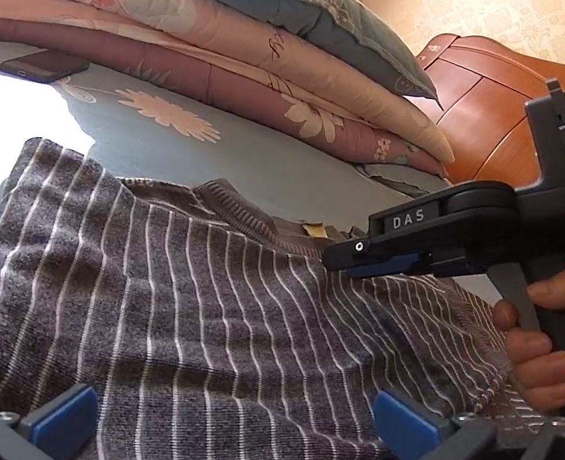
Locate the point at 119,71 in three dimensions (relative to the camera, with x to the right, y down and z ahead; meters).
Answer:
(-0.267, -0.277, 0.666)

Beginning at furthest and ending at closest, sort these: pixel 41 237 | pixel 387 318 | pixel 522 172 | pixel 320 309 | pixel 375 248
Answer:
pixel 522 172 → pixel 387 318 → pixel 320 309 → pixel 375 248 → pixel 41 237

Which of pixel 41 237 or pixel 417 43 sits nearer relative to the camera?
pixel 41 237

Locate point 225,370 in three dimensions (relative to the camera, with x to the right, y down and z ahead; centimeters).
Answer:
(-2.6, 6.5, 19.2)

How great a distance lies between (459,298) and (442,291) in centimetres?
4.1

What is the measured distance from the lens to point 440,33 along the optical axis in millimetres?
1701

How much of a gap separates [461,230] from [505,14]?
1696mm

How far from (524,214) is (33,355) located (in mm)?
228

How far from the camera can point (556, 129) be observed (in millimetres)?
192

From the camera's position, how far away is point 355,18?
2.641 feet

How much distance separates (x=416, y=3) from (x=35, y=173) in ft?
7.041

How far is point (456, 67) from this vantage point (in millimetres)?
1449

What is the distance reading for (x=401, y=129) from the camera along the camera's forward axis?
983mm

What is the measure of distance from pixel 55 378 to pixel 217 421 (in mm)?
69

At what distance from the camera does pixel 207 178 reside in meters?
0.407

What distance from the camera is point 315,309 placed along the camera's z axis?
0.945 feet

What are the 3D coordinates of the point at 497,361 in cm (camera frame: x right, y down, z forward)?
(22.0, 12.4, 38.3)

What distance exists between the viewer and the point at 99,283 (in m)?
0.190

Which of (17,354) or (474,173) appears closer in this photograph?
(17,354)

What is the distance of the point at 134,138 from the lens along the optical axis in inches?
15.85

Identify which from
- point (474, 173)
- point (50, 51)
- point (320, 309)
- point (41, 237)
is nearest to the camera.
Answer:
point (41, 237)

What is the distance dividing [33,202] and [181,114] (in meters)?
0.413

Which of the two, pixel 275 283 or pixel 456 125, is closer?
pixel 275 283
